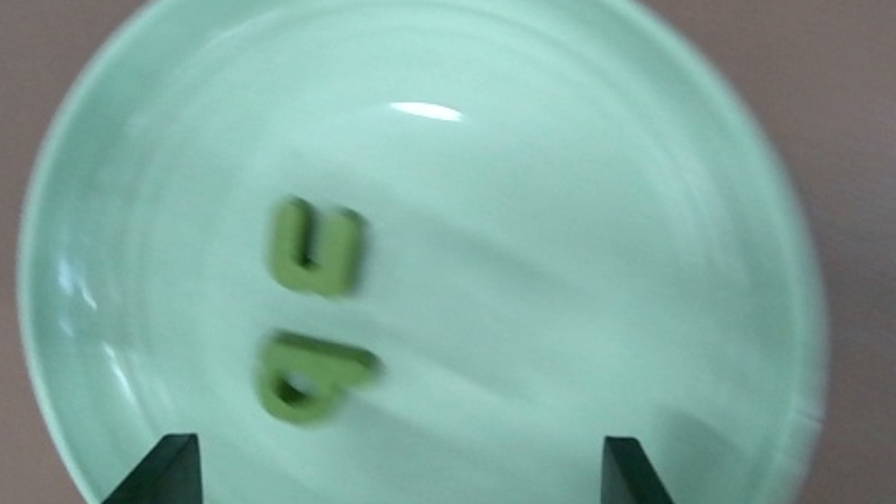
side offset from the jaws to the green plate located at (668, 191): Right 6.6 cm
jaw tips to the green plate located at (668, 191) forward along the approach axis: 1.0 cm
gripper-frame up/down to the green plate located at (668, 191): Up 6.8 cm
